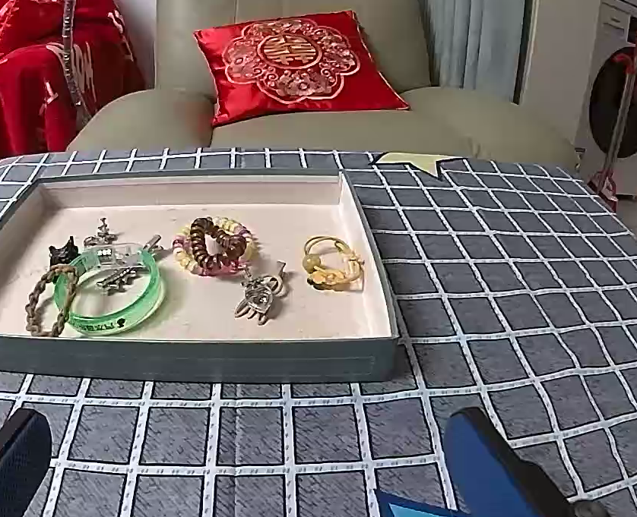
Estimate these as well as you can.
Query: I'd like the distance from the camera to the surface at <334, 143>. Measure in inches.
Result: roughly 31.2 inches
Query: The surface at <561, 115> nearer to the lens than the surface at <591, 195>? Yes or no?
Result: no
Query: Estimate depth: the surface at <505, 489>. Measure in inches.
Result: roughly 3.1 inches
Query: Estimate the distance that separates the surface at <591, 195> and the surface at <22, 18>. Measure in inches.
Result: roughly 46.3 inches
